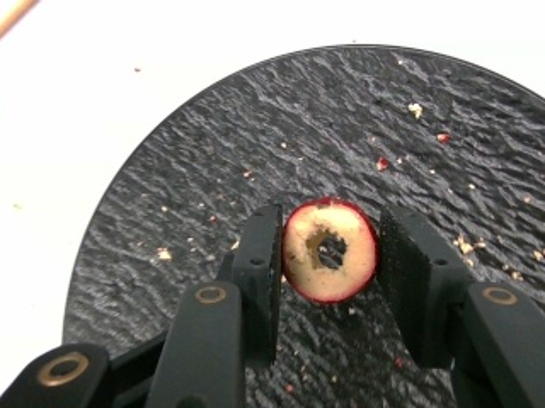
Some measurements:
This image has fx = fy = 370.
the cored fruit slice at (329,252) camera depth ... 9.6 cm.
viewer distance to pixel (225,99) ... 14.6 cm.
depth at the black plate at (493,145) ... 12.1 cm.
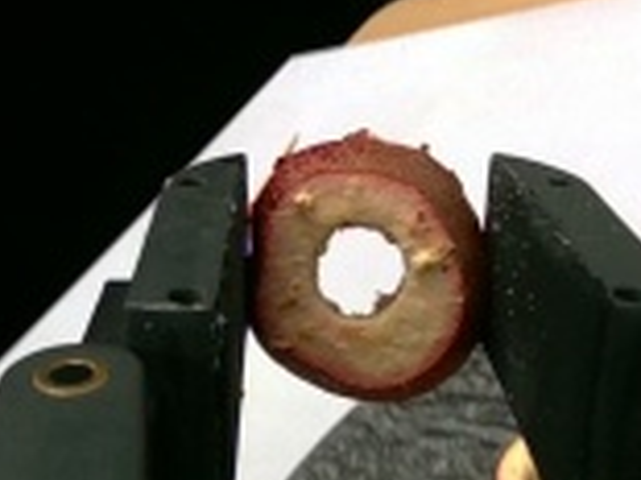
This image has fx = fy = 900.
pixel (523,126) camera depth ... 38.4 cm.
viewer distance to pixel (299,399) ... 32.8 cm.
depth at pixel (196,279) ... 7.9 cm.
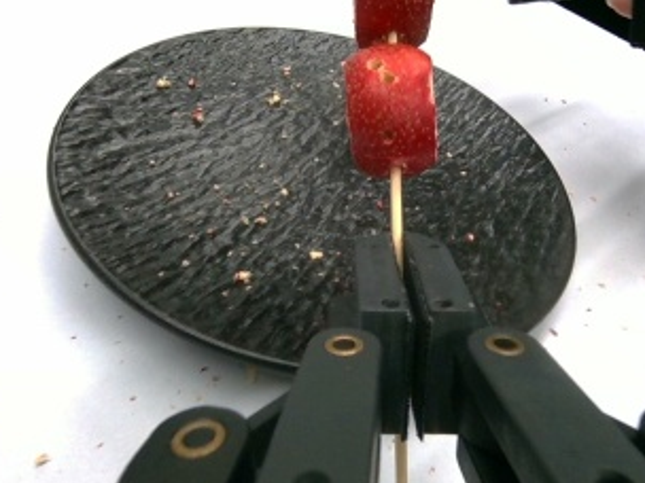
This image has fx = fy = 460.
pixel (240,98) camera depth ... 22.3 cm.
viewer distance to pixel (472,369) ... 6.7 cm.
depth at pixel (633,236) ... 22.3 cm.
